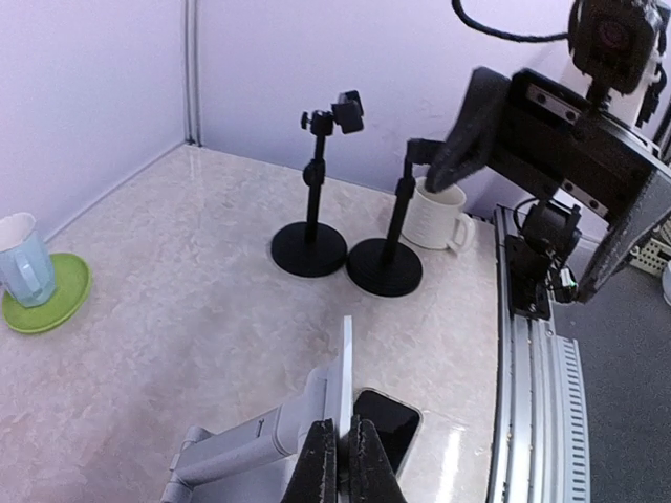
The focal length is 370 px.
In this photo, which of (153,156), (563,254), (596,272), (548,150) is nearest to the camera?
(596,272)

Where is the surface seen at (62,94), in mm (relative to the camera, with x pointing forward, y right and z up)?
(452, -450, 257)

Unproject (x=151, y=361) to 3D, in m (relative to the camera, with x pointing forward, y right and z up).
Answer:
(0.373, -0.211, -0.124)

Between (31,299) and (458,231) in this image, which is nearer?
(31,299)

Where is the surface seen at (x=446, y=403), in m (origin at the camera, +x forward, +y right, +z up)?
(0.379, 0.122, -0.170)

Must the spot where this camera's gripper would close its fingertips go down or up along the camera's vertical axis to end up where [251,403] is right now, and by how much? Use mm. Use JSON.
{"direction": "down", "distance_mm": 107}

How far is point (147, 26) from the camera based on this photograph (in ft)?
1.877

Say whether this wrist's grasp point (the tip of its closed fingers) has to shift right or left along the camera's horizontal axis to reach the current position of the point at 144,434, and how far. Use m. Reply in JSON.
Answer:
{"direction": "left", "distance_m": 0.195}

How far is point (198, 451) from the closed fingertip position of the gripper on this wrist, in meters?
0.077

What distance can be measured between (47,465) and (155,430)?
0.133 metres

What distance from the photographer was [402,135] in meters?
0.713

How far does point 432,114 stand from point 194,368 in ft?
1.954

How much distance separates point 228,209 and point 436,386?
43.6 cm

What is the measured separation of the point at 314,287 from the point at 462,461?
0.290 metres

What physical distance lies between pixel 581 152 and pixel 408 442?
0.968ft

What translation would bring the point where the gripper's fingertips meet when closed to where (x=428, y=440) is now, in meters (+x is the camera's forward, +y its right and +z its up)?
(0.249, 0.094, -0.145)

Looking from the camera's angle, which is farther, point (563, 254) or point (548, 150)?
point (563, 254)

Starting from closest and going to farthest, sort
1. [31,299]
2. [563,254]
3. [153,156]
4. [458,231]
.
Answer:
[31,299] < [563,254] < [458,231] < [153,156]

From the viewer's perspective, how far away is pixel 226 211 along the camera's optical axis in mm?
608

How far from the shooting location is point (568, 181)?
0.189 meters

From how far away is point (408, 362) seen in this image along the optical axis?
42.1 centimetres

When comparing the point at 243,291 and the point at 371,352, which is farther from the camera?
the point at 243,291

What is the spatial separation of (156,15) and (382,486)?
823 millimetres

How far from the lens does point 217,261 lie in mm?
512

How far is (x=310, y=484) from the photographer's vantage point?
2.51 inches

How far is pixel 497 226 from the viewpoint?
0.676m

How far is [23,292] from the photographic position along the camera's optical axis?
354 mm
